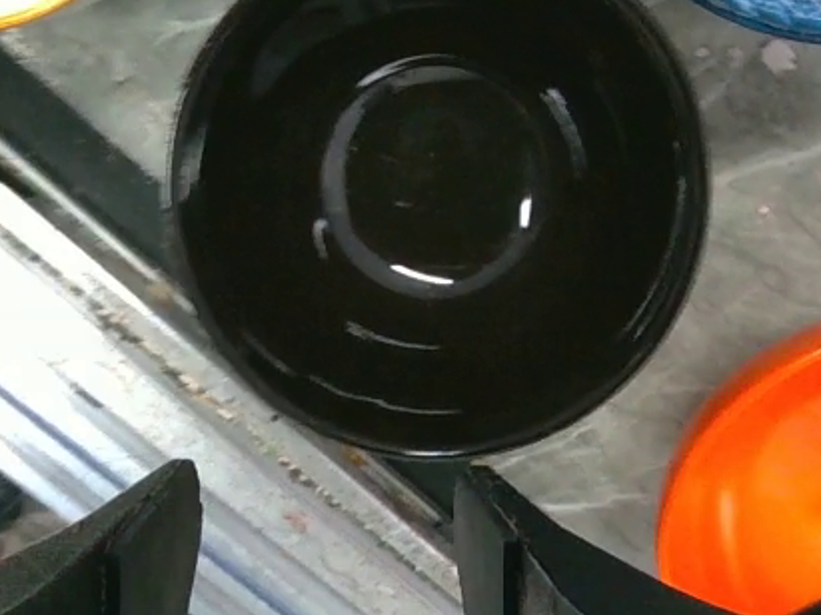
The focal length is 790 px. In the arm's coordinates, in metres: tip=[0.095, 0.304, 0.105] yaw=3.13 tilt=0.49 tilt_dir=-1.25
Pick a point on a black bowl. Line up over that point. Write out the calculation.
Black bowl: at (438, 182)
Spot straight below the gripper: (380, 365)
Offset right in the image: about 0.011 m
Offset up in the image: about 0.041 m
Image right, in the arm's axes = (cos(yaw), sin(yaw)) = (cos(3.13), sin(3.13)) = (-1.000, 0.012)
Image up, in the arm's axes = (-sin(yaw), cos(yaw)) = (-0.012, -1.000)
Move = offset right * image right + offset up * image up = 0.011 * (-1.000, 0.012) + 0.041 * (-0.012, -1.000) = (-0.011, -0.041) m
New position = tip + move = (0.095, 0.304) + (-0.011, -0.041) = (0.084, 0.263) m
Length of the move = sqrt((-0.011)^2 + (-0.041)^2) = 0.042 m
Lined up already (within 0.02 m)? 0.042 >= 0.02, so no
